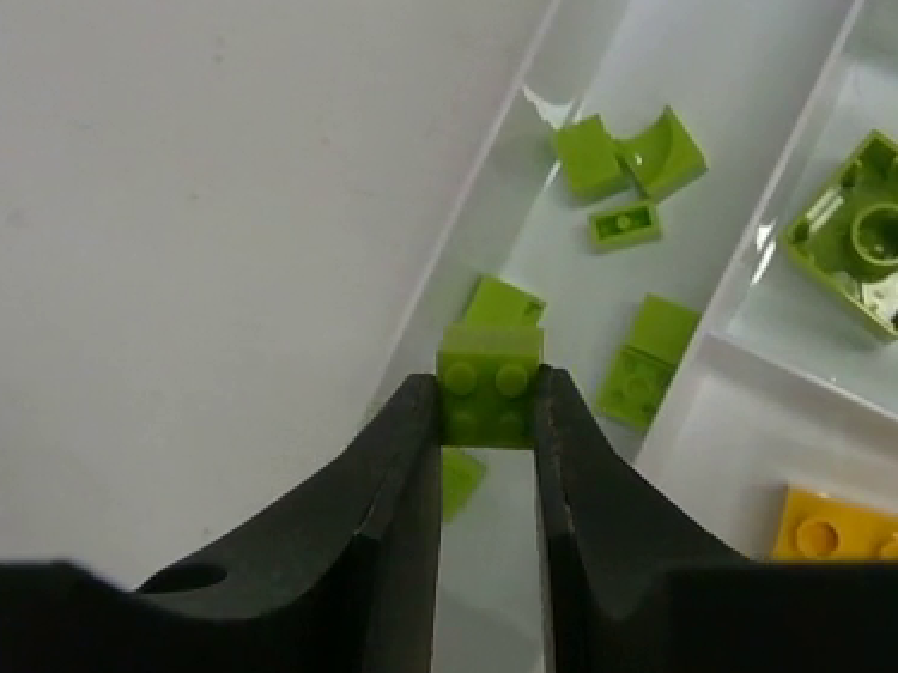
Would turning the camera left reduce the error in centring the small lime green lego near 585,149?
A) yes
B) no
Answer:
B) no
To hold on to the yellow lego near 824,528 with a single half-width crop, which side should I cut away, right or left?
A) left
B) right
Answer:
A) left
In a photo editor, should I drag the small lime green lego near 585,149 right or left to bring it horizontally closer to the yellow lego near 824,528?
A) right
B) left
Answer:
A) right
